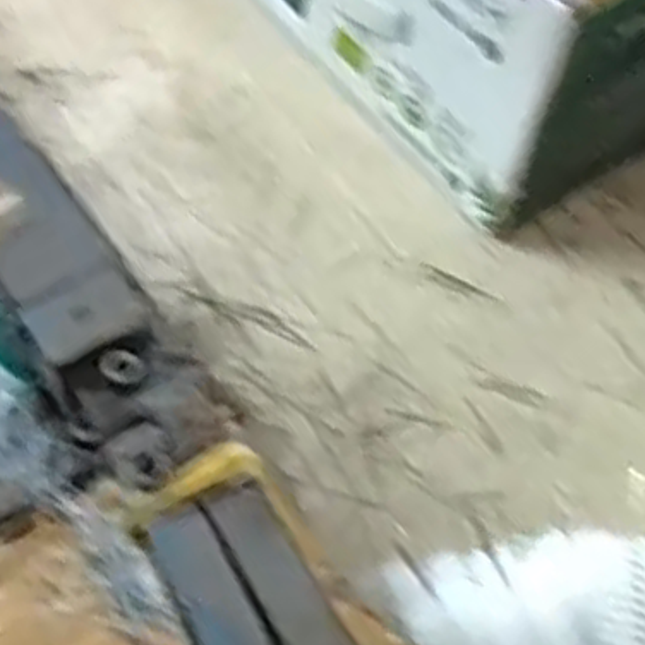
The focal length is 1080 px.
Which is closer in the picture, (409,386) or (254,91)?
(409,386)

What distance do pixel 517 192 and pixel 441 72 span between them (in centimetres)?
6.4

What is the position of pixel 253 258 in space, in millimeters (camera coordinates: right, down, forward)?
(-33, -30, 509)

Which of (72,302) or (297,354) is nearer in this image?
(72,302)

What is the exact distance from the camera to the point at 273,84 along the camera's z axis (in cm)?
57.4

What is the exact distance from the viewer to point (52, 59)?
56.4 centimetres

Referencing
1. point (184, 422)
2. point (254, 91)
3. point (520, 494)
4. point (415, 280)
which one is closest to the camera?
point (184, 422)

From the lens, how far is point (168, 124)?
54.2 cm

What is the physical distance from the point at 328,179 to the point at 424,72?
0.07 meters

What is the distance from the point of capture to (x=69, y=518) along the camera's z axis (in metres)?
0.38

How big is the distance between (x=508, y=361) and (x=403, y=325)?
0.156 feet

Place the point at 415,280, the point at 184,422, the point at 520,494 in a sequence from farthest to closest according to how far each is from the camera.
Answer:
the point at 415,280 > the point at 520,494 > the point at 184,422

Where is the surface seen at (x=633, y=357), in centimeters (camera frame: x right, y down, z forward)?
(13.5, 1.4, 49.9)

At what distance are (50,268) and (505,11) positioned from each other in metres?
0.23

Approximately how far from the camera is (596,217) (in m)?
0.54

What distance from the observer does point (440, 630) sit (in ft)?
1.22

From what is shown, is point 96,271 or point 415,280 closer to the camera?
point 96,271

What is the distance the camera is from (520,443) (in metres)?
0.47

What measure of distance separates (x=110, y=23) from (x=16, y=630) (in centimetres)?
34.8

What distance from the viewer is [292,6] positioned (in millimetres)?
570

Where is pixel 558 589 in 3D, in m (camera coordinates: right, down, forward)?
(0.074, 0.084, 0.369)

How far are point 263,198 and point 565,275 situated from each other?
5.72 inches

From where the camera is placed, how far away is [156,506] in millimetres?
274
